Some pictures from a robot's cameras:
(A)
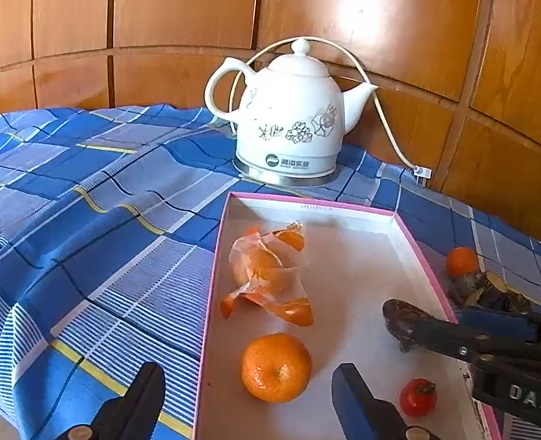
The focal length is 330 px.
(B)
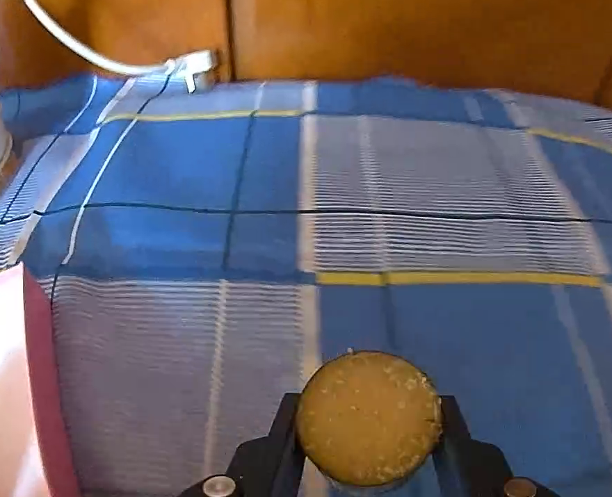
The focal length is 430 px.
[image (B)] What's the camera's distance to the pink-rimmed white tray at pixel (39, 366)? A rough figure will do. 0.15 m
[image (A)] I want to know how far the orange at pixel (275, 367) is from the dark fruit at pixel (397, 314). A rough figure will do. 0.10 m
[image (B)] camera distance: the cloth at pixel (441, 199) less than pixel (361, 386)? no
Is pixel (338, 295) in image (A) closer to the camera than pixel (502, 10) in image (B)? yes
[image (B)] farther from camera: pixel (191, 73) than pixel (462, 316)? yes
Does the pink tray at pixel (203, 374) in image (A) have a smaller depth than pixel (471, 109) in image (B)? yes
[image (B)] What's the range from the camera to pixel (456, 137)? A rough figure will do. 0.30 m
